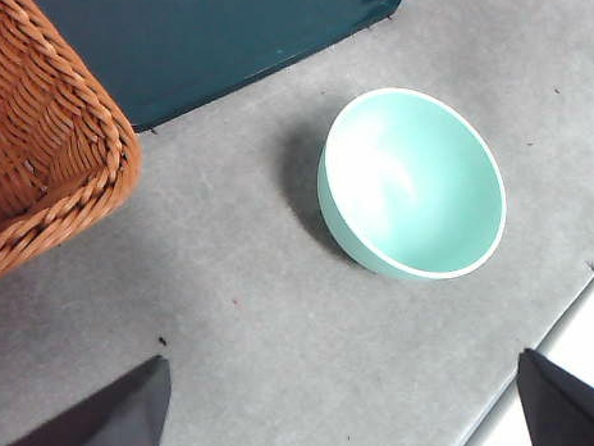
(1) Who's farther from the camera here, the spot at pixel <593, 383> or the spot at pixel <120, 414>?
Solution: The spot at pixel <593, 383>
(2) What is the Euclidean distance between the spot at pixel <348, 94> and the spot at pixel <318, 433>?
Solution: 22.8 centimetres
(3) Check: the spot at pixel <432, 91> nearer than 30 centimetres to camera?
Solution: No
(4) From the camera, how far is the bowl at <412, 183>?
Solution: 39.9 centimetres
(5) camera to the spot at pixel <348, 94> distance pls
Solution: 41.0 centimetres
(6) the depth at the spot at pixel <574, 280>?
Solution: 41.8 centimetres
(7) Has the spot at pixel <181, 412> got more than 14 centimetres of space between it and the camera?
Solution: Yes
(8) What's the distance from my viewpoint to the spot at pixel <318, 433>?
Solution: 31.4 centimetres
